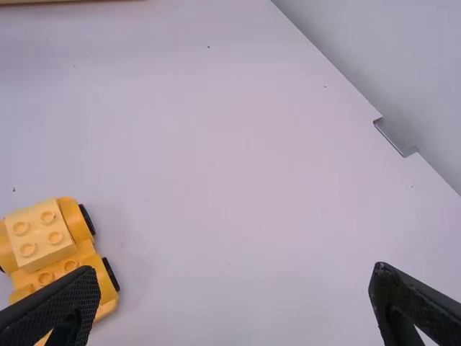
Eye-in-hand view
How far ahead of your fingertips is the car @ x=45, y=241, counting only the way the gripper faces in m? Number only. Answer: 0.074
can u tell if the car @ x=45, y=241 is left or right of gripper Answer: left
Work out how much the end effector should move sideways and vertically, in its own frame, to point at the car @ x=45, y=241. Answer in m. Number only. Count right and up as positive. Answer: -0.122, -0.044
